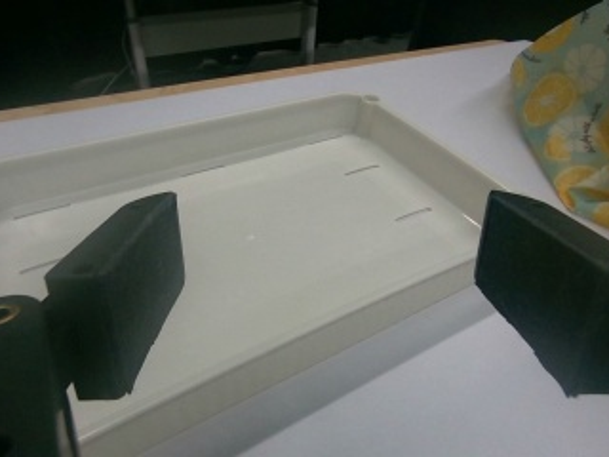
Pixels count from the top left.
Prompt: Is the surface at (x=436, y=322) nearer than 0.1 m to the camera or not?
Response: no

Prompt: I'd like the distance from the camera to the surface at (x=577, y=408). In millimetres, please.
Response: 205 mm

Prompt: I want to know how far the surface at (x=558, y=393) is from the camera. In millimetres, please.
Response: 210 mm

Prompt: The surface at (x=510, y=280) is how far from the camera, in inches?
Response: 3.7 in

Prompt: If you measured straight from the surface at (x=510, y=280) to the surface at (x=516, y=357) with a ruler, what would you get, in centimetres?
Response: 15.8 cm

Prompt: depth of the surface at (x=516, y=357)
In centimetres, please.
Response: 22.4 cm

